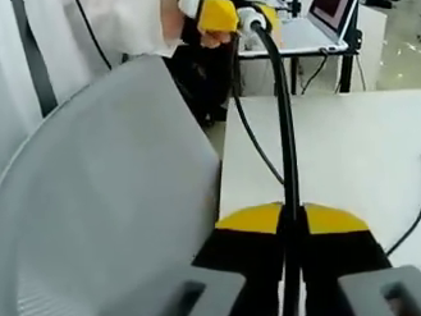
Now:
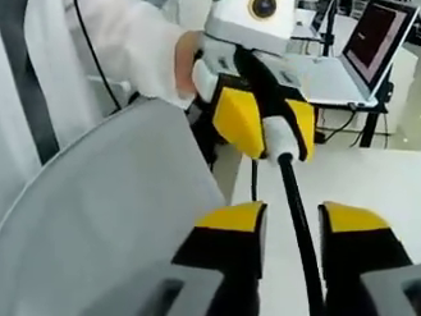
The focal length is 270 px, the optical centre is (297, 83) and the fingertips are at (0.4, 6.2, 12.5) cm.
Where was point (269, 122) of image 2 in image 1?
[242, 9]
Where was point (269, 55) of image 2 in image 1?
out of view
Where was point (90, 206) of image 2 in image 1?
[90, 163]
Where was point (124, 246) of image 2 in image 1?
[127, 209]
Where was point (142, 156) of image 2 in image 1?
[136, 110]
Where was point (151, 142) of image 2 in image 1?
[143, 96]
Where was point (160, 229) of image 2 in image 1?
[163, 194]
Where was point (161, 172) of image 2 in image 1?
[156, 126]
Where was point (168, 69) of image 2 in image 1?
[154, 22]
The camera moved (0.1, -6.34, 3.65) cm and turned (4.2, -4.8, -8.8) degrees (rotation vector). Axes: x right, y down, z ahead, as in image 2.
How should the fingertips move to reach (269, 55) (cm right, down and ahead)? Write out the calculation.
Match in image 1: out of view, so can't triangulate
Depth ≈ 25.1 cm
Right of the camera = (x - centre x) · depth / focal length = (269 - 297) · 25.1 / 270 = -2.6 cm
Down from the camera = (y - centre y) · depth / focal length = (55 - 83) · 25.1 / 270 = -2.6 cm
From the fingertips = (right, down, depth) - fingertips = (-2.6, -2.6, 25.1) - (0.4, 6.2, 12.5) = (-3.0, -8.8, 12.6) cm
Between the fingers? no
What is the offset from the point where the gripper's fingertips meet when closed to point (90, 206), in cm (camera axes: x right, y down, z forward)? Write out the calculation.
Match in image 1: (90, 163)
Lens distortion: too large to triangulate
Depth ≈ 19.0 cm
Right of the camera ≈ -20.8 cm
Down from the camera ≈ 12.4 cm
From the fingertips = (right, down, depth) - fingertips = (-20.8, 12.4, 19.0) - (0.4, 6.2, 12.5) = (-21.2, 6.2, 6.5) cm
Between the fingers? no
